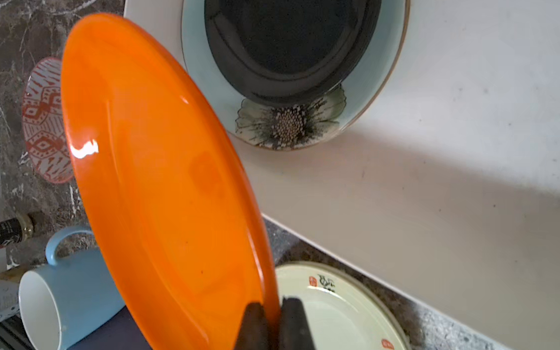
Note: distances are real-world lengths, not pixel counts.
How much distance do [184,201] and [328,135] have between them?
0.13m

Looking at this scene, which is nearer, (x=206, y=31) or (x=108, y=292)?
(x=206, y=31)

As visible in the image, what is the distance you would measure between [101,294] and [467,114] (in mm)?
382

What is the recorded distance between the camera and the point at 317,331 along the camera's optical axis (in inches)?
12.30

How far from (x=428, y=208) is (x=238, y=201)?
200 mm

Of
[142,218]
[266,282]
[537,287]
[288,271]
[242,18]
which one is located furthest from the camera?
[288,271]

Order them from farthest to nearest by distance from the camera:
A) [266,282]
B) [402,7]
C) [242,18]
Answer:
[242,18] → [402,7] → [266,282]

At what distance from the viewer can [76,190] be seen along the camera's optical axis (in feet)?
1.55

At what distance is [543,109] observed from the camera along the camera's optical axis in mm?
200

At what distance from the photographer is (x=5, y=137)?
0.56 meters

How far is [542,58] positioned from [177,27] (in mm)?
285

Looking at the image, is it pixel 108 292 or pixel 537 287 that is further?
pixel 108 292

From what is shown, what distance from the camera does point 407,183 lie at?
0.25 metres

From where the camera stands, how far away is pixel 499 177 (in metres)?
0.22

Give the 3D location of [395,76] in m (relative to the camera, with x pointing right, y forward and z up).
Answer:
(0.084, 0.237, 0.067)

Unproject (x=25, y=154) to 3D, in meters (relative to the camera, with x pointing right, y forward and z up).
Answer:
(-0.410, 0.533, 0.033)

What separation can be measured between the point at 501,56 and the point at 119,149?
0.23 metres

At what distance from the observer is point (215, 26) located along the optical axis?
27.6cm

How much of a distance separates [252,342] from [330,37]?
20.5 centimetres

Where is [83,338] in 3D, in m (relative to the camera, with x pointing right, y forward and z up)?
(-0.212, 0.382, -0.162)

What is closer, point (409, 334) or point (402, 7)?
point (402, 7)

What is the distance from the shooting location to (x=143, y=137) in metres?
0.15

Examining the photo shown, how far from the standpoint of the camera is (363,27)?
216 millimetres
